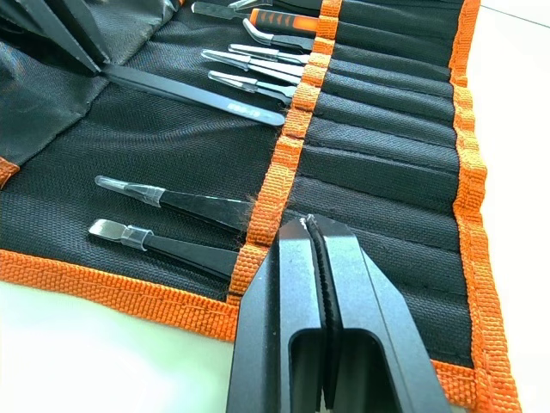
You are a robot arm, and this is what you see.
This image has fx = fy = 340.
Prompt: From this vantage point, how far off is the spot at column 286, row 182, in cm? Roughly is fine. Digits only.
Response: 12

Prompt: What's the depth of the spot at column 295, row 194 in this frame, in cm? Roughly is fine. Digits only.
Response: 12

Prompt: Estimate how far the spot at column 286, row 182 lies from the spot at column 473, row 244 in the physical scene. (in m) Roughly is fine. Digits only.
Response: 0.07

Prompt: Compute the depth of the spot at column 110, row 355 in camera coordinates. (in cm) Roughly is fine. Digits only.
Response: 9

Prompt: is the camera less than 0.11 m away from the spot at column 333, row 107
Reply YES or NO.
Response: NO

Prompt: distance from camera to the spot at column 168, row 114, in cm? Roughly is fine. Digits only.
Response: 14

